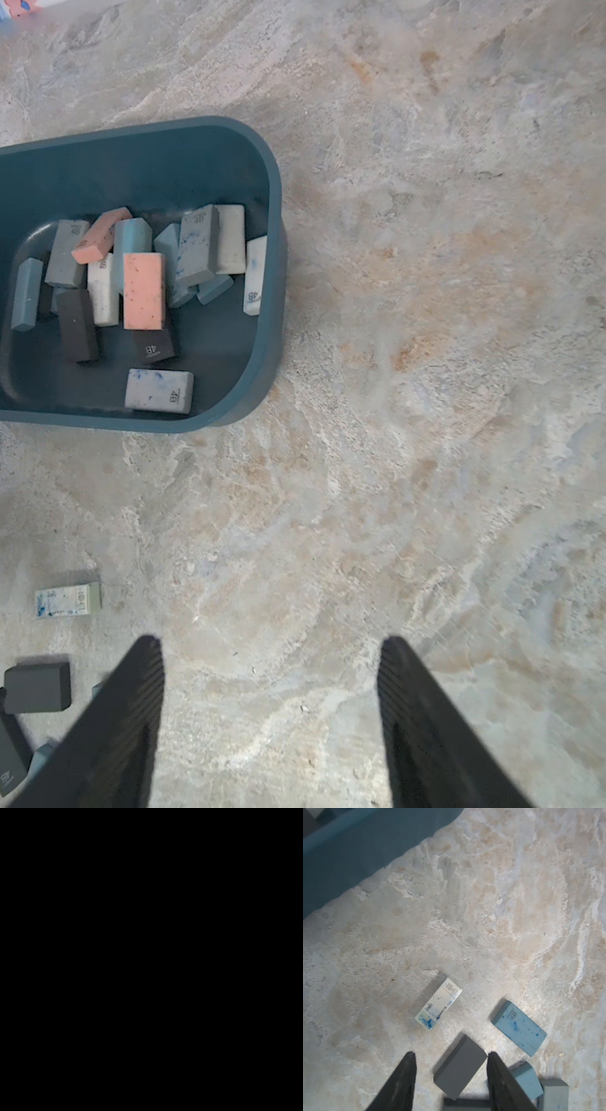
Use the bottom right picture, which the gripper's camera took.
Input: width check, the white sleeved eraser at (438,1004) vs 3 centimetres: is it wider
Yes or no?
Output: No.
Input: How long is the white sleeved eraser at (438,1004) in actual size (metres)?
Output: 0.04 metres or so.
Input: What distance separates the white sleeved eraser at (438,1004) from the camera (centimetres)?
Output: That's 14 centimetres.
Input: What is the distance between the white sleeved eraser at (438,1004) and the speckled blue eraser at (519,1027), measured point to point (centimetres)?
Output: About 7 centimetres, straight-line.
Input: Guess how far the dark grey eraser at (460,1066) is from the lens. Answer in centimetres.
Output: Depth: 14 centimetres.
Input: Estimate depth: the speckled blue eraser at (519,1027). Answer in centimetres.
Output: I'd estimate 15 centimetres.
